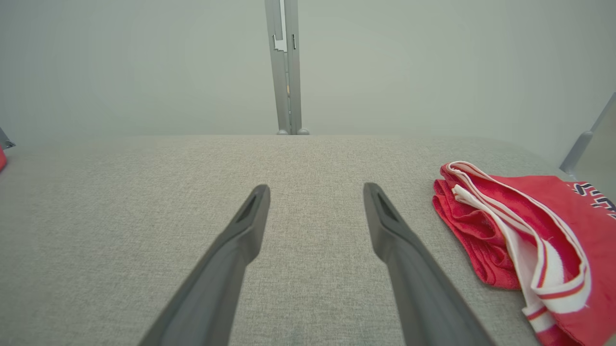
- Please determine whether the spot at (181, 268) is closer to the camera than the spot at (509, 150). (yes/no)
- Yes
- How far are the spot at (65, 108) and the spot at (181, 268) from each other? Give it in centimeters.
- Approximately 87.6 cm
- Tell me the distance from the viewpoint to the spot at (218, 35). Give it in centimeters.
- Approximately 60.4 cm
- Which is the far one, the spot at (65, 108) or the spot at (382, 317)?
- The spot at (65, 108)
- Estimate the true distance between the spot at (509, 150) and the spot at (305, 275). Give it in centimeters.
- Approximately 40.9 cm
